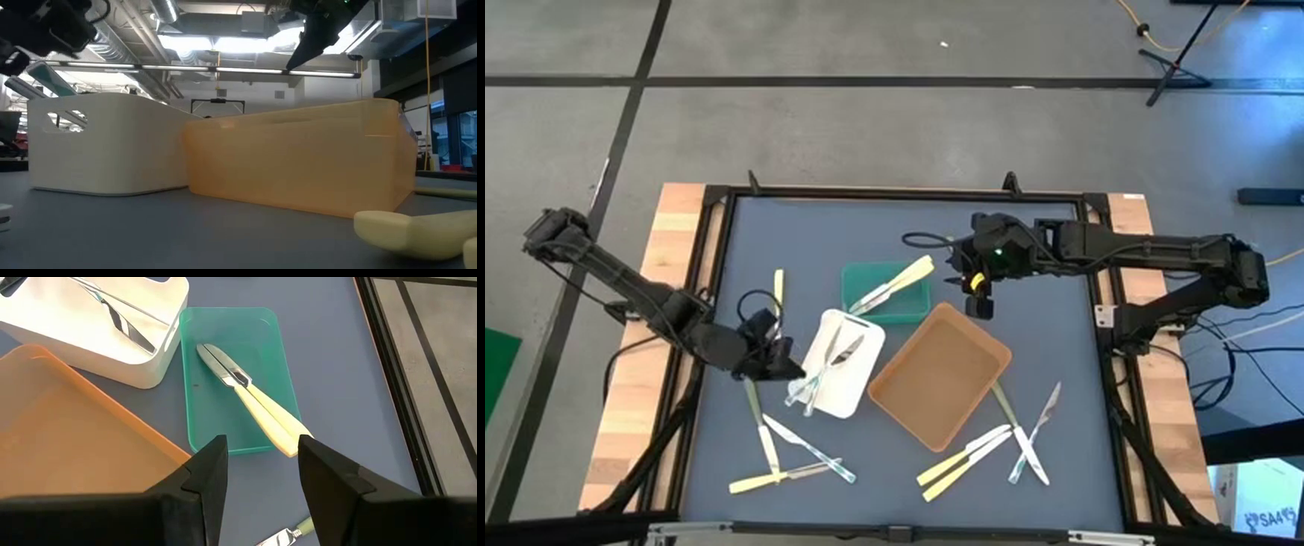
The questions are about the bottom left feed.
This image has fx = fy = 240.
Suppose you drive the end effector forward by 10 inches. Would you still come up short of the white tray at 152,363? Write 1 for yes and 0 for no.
0

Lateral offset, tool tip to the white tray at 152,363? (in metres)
Roughly 0.108 metres to the left.

